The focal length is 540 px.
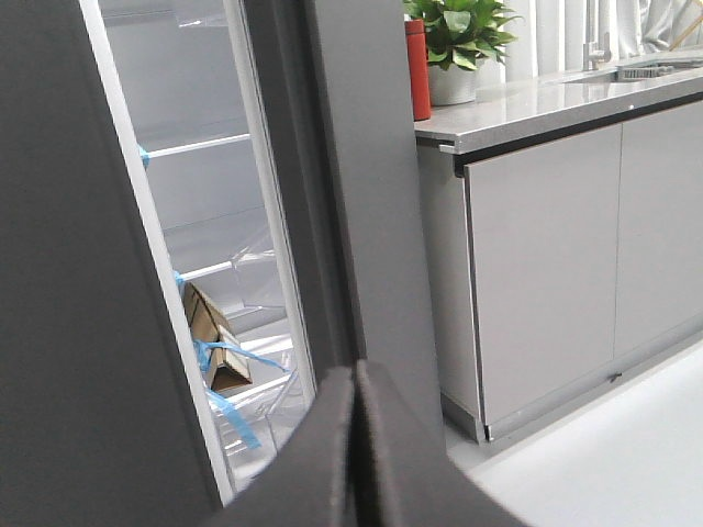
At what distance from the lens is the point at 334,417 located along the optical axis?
8.9 cm

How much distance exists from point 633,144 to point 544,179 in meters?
0.292

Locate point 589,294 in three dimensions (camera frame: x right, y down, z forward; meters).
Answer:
(0.648, 0.118, 1.461)

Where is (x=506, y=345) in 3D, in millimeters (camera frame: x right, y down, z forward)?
(399, 237, 1362)

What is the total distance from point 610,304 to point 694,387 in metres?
0.381

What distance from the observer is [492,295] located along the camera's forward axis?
1291 mm

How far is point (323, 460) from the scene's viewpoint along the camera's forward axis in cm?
7.7

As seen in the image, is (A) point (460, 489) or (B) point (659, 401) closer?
(A) point (460, 489)

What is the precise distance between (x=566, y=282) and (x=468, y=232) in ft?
1.267

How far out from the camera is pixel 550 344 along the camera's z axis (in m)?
1.441

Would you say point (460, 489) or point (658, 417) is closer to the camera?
point (460, 489)

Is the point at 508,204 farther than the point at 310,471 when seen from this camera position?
Yes

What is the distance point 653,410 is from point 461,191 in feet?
2.918

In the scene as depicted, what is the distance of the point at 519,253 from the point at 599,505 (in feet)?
1.982

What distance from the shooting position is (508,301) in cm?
132.3

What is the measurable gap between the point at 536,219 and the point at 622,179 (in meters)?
0.285

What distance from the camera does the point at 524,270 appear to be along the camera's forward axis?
1.323 meters

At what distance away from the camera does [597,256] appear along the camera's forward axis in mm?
1431

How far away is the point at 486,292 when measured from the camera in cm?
127.5

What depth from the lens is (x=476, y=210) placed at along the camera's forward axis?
3.944 ft

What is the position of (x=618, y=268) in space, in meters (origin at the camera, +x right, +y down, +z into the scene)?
(0.735, 0.048, 1.479)
